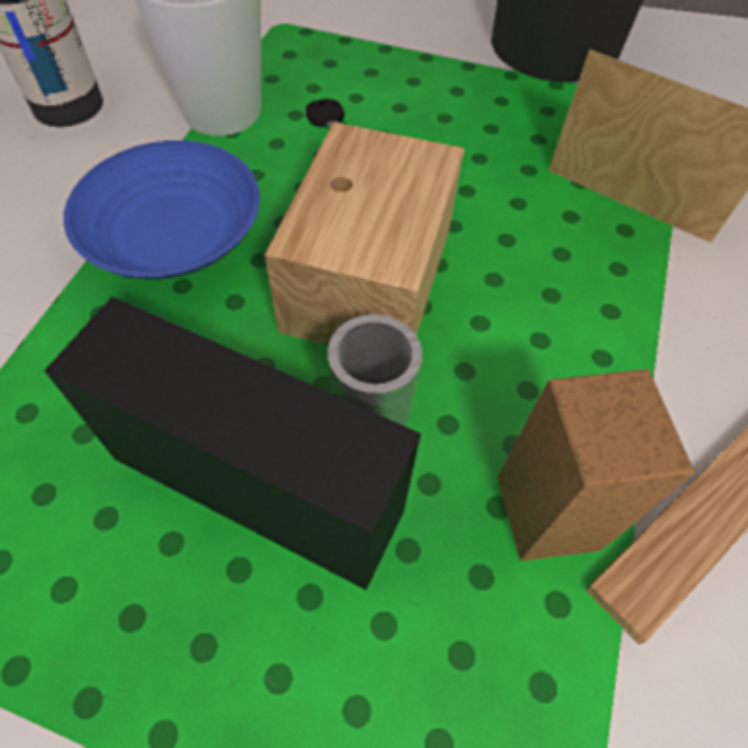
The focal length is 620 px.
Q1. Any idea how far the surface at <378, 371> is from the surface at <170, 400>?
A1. 98 mm

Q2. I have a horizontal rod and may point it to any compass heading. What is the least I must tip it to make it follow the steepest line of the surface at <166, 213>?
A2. 0°

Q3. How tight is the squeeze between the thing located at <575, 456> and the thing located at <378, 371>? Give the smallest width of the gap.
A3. 42 mm

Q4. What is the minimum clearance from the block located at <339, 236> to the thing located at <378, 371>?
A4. 12 mm

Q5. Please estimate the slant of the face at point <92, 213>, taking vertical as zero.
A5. 44°

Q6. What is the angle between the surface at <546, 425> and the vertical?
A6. 0°

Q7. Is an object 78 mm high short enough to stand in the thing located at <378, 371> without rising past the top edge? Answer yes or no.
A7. No

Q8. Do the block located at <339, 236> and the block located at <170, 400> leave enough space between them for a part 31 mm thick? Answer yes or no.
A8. Yes

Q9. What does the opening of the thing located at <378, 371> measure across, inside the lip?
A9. 28 mm

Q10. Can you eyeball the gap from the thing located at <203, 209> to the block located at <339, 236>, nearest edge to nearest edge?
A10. 28 mm

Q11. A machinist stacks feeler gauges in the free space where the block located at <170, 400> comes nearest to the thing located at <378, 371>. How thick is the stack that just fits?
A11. 16 mm

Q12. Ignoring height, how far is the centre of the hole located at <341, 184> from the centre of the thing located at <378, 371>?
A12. 85 mm

